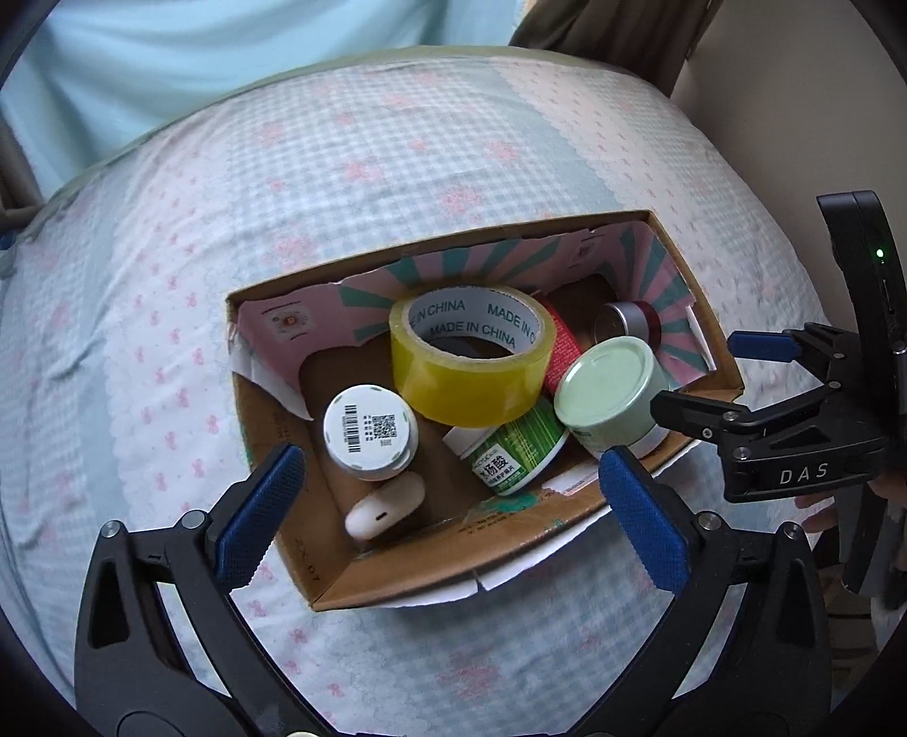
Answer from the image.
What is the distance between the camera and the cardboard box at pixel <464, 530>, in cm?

Estimated at 18.3 centimetres.

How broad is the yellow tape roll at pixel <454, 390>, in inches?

I'd put it at 3.3 inches.

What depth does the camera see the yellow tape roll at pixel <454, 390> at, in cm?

Around 17.3 centimetres.

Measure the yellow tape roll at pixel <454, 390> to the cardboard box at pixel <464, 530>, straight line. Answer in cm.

Straight line: 8.6 centimetres.

